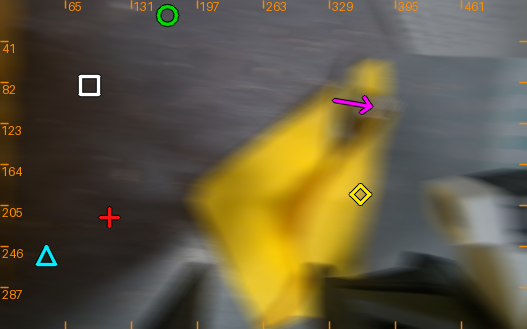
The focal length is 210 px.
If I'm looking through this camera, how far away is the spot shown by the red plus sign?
9.2 centimetres

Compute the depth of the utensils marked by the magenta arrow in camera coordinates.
17.5 centimetres

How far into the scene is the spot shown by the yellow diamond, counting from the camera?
18.0 centimetres

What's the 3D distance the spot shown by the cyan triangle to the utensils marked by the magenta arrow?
21.5 centimetres

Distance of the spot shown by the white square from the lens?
8.3 centimetres

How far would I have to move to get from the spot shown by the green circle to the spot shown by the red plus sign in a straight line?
9.2 centimetres

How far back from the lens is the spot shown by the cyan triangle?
8.2 centimetres

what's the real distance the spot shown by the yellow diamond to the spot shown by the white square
19.0 centimetres

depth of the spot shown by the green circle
9.6 centimetres

